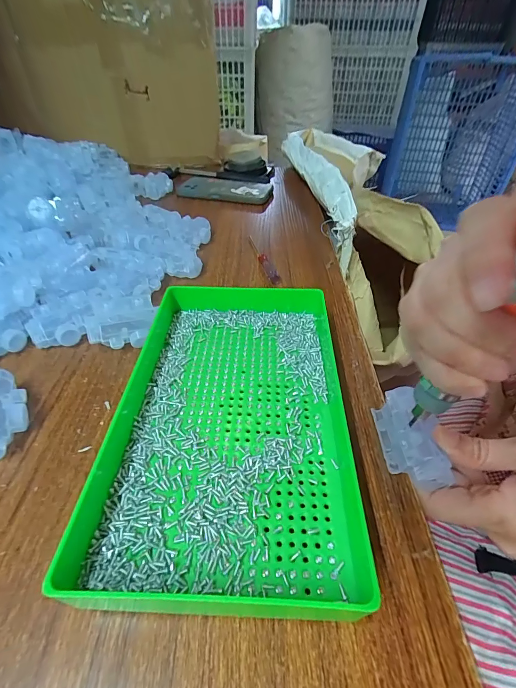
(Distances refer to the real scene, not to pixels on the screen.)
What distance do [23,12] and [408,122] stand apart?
1.963 m

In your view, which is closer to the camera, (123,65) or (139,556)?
(139,556)

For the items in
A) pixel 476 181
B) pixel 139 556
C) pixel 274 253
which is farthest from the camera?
pixel 476 181

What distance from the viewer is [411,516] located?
0.696ft

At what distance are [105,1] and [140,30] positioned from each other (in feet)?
0.184

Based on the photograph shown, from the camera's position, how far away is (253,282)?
41.0cm

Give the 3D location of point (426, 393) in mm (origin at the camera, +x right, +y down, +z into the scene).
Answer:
(102, 30, 209)

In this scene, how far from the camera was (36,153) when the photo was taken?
0.542m

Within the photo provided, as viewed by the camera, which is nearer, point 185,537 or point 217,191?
point 185,537

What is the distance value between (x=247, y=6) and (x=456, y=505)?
199.1 centimetres

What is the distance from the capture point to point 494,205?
14.7 cm

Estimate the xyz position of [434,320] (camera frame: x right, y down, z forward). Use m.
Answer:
(0.085, -0.011, 0.166)

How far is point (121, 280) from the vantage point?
1.172 feet

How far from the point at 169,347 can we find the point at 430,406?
20.7cm

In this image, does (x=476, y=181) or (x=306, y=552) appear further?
(x=476, y=181)

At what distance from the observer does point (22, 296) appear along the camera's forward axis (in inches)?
12.04

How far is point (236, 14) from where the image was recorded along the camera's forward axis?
1.412 meters

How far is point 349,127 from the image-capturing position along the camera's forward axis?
2.097 m

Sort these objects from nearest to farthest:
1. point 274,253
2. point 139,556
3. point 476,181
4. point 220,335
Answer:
1. point 139,556
2. point 220,335
3. point 274,253
4. point 476,181

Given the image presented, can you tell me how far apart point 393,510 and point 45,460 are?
234mm

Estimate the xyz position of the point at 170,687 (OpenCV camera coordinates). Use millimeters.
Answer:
(-40, 157, 157)

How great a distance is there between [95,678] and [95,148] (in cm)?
74.8

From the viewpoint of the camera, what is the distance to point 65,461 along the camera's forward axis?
237 millimetres
